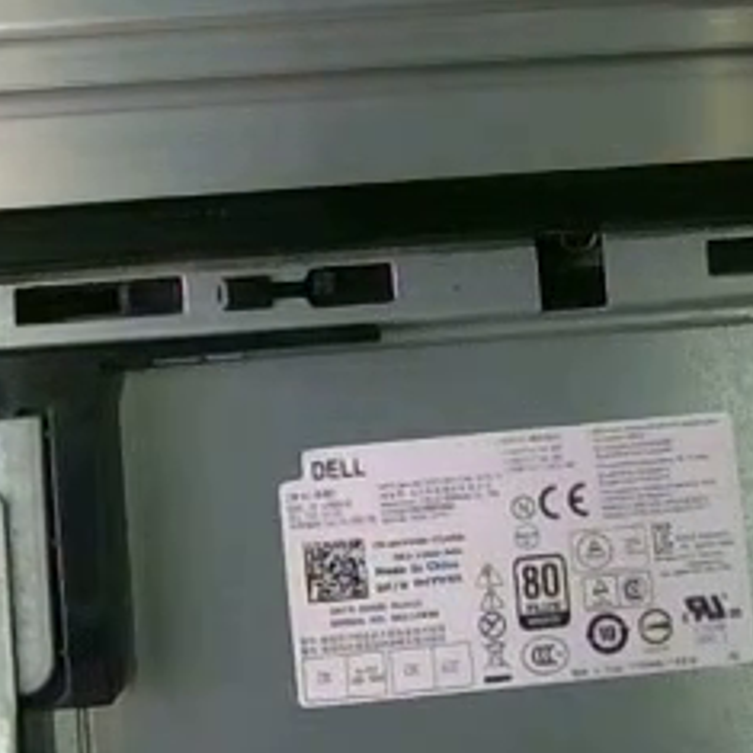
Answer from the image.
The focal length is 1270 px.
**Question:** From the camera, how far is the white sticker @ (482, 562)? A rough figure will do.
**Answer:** It's 0.21 m away.

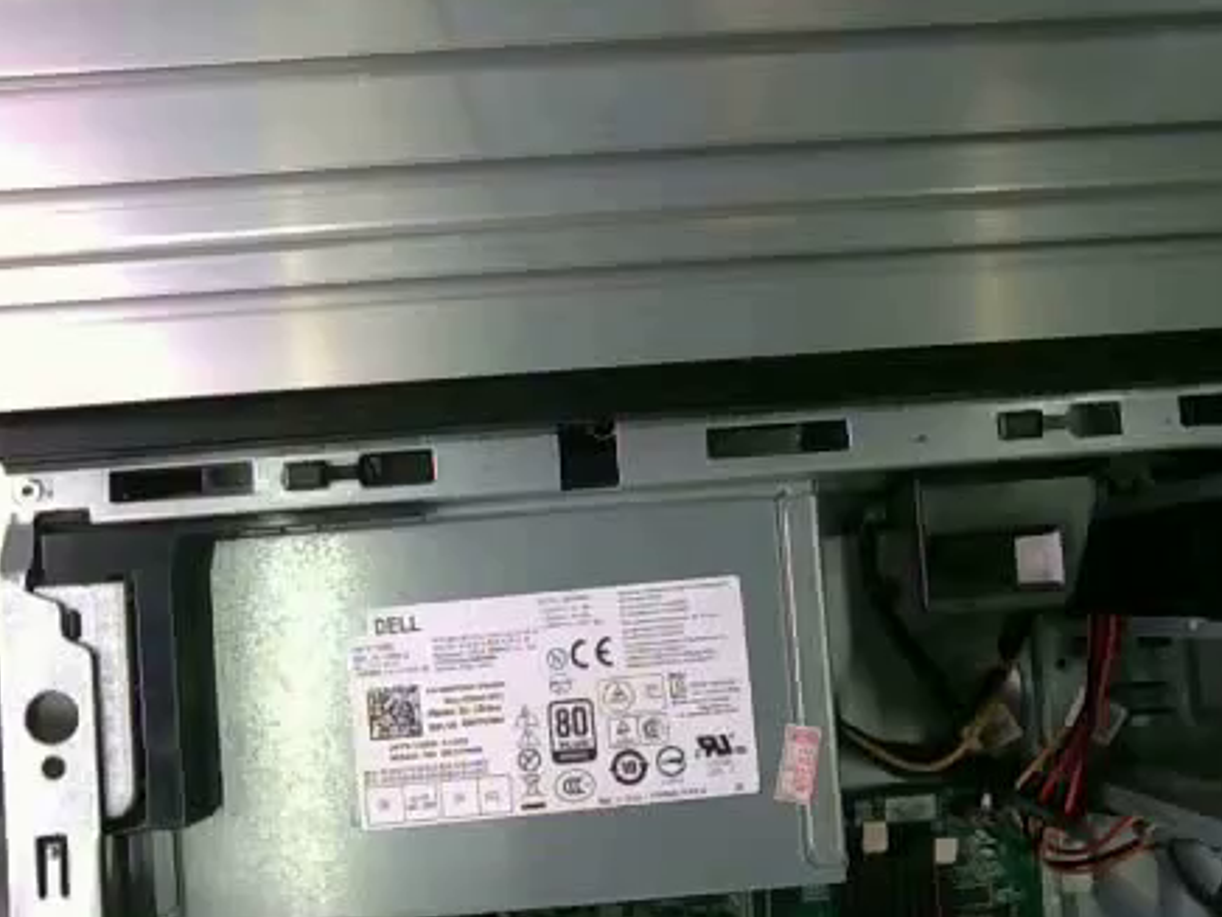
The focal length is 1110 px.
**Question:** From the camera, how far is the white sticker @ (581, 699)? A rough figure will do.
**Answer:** It's 0.22 m away.

